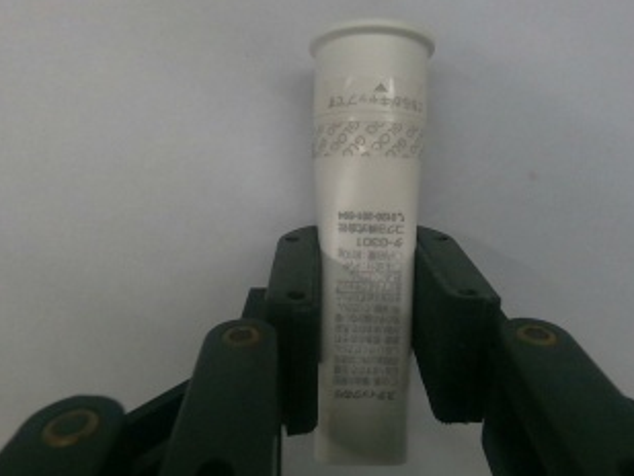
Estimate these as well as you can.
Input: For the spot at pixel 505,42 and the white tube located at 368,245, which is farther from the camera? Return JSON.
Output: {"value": "spot at pixel 505,42"}
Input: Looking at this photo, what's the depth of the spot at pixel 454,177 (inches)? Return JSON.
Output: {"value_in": 4.3}
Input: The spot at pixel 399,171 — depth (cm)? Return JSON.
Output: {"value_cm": 7.6}
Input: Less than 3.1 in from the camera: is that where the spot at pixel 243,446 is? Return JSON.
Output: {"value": true}
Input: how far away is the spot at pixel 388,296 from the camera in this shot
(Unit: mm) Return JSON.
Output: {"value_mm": 75}
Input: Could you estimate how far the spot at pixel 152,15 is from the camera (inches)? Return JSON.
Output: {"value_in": 4.2}
